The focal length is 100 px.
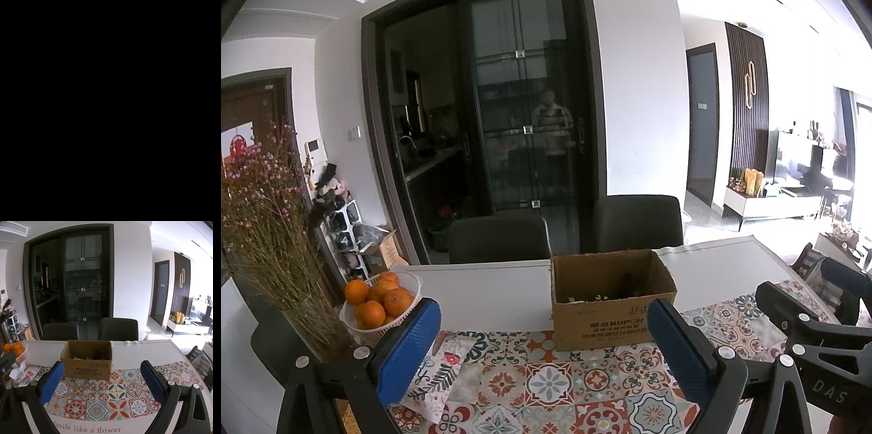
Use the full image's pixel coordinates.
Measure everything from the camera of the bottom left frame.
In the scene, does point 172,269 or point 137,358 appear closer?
point 137,358

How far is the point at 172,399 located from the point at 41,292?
3.381m

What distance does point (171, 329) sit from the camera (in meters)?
2.327

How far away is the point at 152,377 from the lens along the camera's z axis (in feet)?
0.271

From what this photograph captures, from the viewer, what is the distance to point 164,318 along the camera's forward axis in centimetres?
270.9

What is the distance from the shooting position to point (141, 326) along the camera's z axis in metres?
1.712

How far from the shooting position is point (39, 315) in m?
1.869

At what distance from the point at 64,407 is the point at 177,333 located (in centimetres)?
295.5

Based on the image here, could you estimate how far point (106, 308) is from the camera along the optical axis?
164.5 cm

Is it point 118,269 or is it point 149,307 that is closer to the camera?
point 118,269

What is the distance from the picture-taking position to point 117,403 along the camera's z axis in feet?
1.137

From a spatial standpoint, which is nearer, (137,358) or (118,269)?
(137,358)

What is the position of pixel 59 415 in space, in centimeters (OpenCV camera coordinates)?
(-19.2, 36.5, 26.7)

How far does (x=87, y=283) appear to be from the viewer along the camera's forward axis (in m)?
1.463

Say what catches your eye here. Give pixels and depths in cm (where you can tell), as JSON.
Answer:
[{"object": "crumpled white tissue", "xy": [17, 371]}, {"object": "patterned runner", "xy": [113, 393], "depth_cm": 39.9}, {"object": "cardboard box", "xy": [86, 360], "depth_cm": 40.0}]

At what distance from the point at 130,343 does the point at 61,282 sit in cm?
139.7

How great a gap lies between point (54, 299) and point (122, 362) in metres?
2.734

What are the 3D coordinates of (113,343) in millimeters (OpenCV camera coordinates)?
(56, 125, 776)
